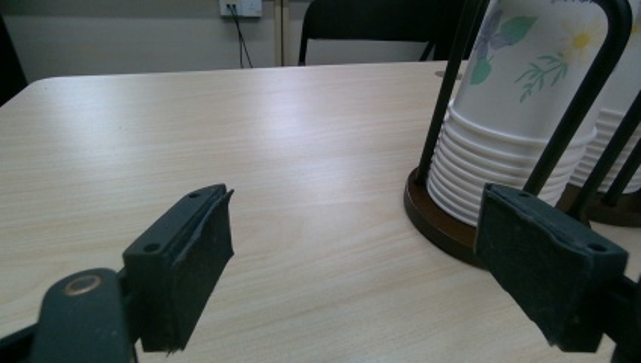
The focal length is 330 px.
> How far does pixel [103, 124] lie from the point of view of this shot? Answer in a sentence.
Pixel [103, 124] sits 0.300 meters from the camera.
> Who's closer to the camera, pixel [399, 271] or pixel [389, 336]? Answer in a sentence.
Of the two, pixel [399, 271] and pixel [389, 336], the one nearest the camera is pixel [389, 336].
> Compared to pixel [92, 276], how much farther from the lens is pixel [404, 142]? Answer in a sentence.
How much farther pixel [404, 142] is than pixel [92, 276] from the camera: 0.235 meters.
